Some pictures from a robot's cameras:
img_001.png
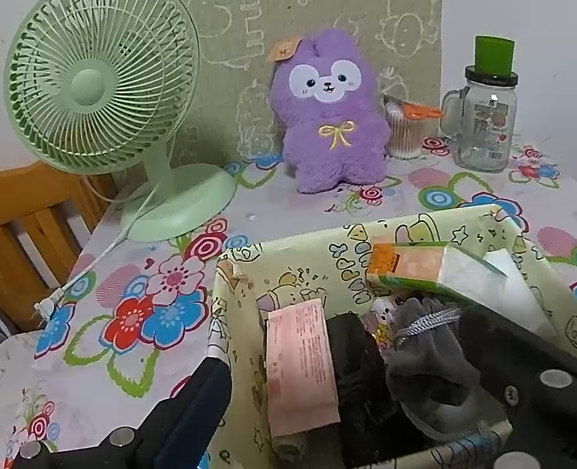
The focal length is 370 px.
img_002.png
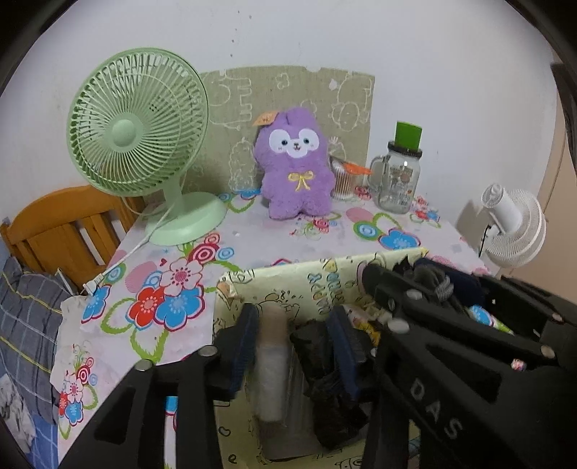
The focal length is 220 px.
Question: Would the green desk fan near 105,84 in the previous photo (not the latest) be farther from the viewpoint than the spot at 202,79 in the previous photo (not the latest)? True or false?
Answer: false

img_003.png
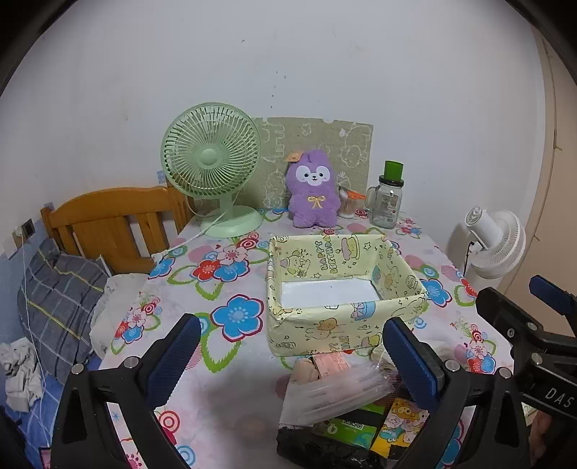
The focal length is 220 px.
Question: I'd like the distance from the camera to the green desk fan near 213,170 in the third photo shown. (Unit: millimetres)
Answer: The camera's distance to the green desk fan near 213,170 in the third photo shown comes out to 409 millimetres.

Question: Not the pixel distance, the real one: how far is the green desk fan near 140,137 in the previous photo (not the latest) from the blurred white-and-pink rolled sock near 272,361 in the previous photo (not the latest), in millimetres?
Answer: The estimated distance from the blurred white-and-pink rolled sock near 272,361 in the previous photo (not the latest) to the green desk fan near 140,137 in the previous photo (not the latest) is 281 millimetres.

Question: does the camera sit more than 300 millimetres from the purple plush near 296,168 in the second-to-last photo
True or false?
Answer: true

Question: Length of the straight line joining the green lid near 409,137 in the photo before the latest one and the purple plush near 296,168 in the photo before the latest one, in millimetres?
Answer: The 3D distance between the green lid near 409,137 in the photo before the latest one and the purple plush near 296,168 in the photo before the latest one comes to 225 millimetres.

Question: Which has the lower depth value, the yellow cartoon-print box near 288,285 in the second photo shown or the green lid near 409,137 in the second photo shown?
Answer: The yellow cartoon-print box near 288,285 in the second photo shown and the green lid near 409,137 in the second photo shown differ in depth, and the closer of them is the yellow cartoon-print box.

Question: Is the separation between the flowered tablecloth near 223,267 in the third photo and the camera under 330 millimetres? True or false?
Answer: false

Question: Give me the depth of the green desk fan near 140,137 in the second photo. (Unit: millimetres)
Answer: In camera coordinates, the green desk fan near 140,137 in the second photo has a depth of 195 millimetres.

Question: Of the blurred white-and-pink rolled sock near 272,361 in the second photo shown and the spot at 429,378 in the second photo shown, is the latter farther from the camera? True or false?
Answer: false

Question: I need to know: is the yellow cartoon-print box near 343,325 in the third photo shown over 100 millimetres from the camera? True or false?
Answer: true

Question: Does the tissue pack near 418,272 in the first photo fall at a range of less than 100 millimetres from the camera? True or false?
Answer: false

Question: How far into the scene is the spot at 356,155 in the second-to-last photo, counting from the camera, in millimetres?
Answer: The spot at 356,155 in the second-to-last photo sits 477 millimetres from the camera.

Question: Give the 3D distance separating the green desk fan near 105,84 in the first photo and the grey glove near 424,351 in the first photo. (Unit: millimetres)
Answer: Between the green desk fan near 105,84 in the first photo and the grey glove near 424,351 in the first photo, the distance is 333 millimetres.

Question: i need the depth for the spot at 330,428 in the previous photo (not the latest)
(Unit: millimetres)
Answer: The camera is separated from the spot at 330,428 in the previous photo (not the latest) by 122 millimetres.

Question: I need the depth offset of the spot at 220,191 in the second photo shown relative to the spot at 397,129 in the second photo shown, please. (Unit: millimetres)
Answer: The depth of the spot at 220,191 in the second photo shown exceeds that of the spot at 397,129 in the second photo shown by 158 millimetres.

